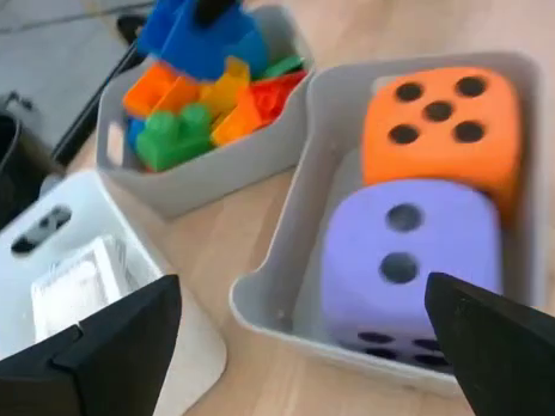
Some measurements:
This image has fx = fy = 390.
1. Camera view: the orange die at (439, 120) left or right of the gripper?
right
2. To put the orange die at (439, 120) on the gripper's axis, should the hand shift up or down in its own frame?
up
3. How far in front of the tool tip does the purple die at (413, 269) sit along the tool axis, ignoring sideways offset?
about 6cm
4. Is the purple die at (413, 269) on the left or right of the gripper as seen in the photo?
right
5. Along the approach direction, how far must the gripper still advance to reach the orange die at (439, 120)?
about 12cm
